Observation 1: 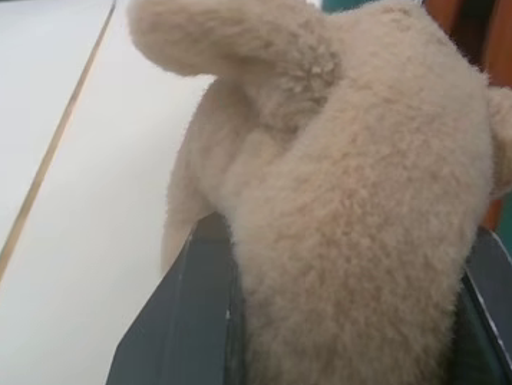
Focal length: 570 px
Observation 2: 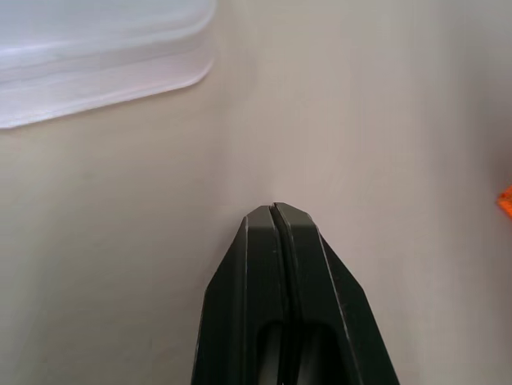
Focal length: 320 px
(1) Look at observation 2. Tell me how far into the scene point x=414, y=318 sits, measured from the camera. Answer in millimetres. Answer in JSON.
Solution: {"answer_mm": 103}
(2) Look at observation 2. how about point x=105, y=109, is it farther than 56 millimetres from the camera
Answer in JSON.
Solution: {"answer": true}
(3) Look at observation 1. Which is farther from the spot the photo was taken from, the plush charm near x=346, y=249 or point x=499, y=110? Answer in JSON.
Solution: {"answer": "point x=499, y=110"}
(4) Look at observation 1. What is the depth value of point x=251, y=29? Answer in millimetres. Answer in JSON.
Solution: {"answer_mm": 80}
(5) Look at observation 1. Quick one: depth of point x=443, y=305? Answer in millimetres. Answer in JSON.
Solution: {"answer_mm": 67}
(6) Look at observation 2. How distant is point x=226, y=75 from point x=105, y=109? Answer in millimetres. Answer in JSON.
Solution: {"answer_mm": 42}
